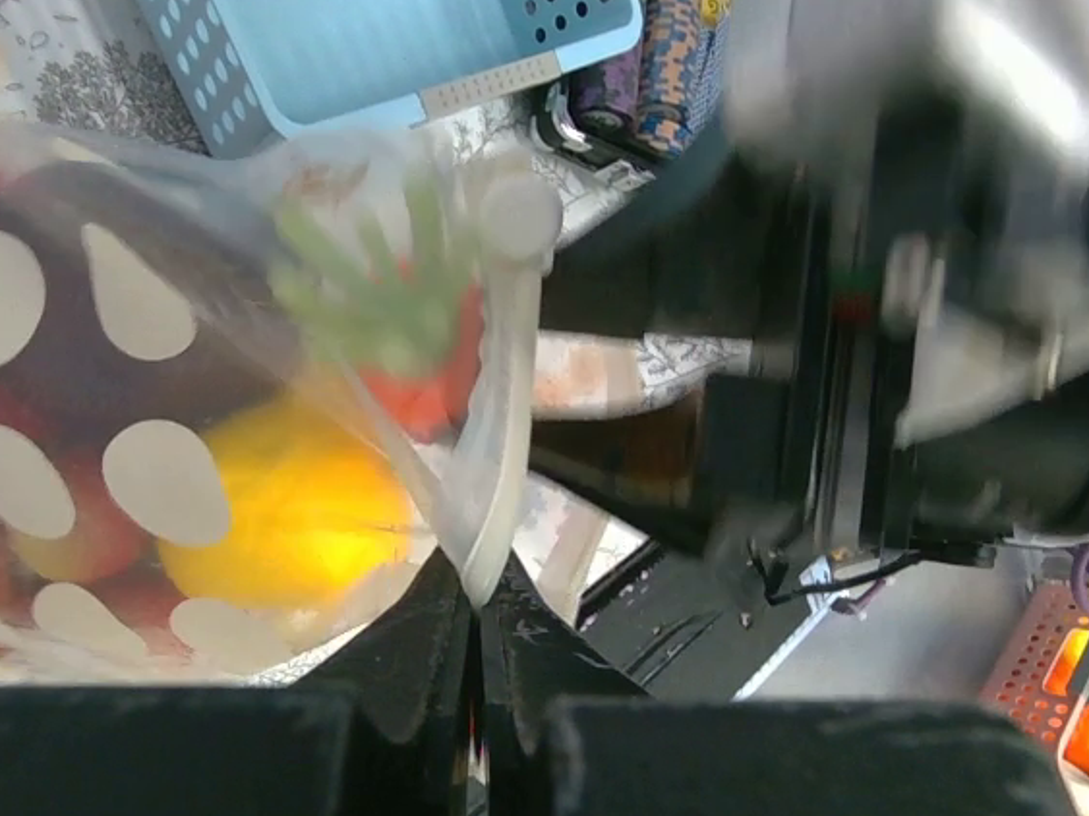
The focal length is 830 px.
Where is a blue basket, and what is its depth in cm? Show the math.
Position in the image: (298, 51)
Edge pixels: (171, 66), (583, 66)
Span in pixels = 583 - 171 = 412 px
Actual span ~ 17.7 cm
Distance = focal length * actual span / span in pixels = 830 * 17.7 / 412 = 35.7 cm
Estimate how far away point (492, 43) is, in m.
0.449
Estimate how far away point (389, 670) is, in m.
0.086
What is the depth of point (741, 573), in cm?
56.3
